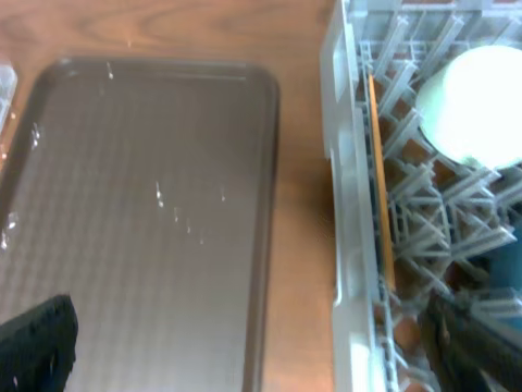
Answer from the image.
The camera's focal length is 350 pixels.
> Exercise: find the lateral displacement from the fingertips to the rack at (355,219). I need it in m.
Right by 0.088 metres
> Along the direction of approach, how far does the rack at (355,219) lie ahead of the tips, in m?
0.176 metres
